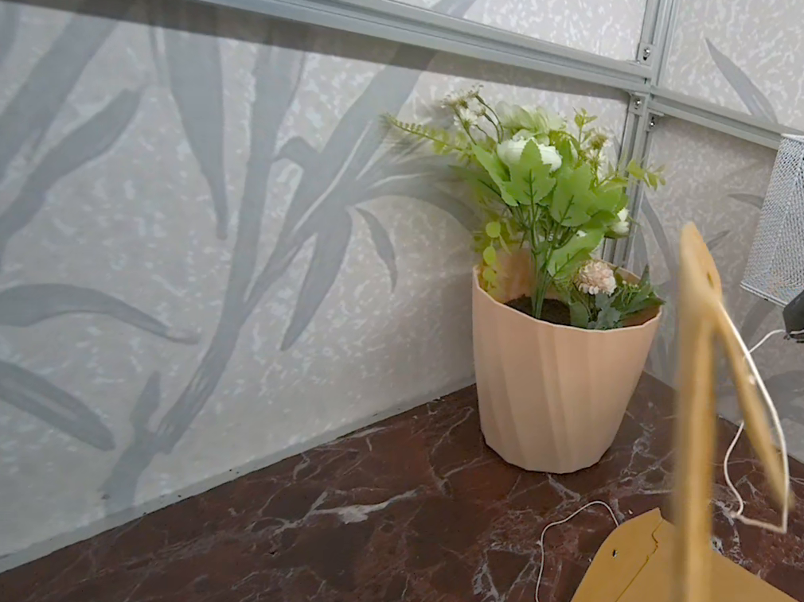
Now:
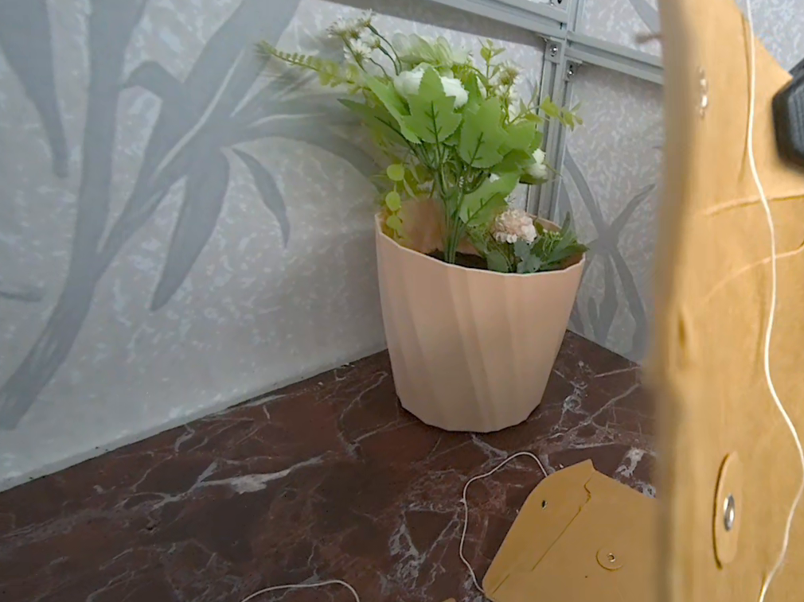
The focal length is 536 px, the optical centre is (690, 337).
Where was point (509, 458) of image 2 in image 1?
[583, 503]
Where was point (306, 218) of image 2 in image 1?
[412, 265]
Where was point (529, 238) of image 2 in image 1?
[610, 289]
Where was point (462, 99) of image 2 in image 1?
[557, 165]
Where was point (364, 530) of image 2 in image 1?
[450, 567]
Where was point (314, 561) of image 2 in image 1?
[407, 595]
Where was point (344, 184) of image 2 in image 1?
[445, 234]
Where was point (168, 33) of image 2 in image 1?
[312, 112]
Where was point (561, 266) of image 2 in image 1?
[638, 319]
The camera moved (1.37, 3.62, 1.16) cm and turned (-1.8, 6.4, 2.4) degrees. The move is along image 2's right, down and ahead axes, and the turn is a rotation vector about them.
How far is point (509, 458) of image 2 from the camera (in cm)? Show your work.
Match in image 1: (583, 503)
Lens distortion: small, but non-square pixels can throw off triangulation
Depth by eye ≈ 54.8 cm
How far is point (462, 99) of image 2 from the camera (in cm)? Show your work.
Match in image 1: (557, 165)
Lens distortion: small, but non-square pixels can throw off triangulation
Depth by eye ≈ 48.4 cm
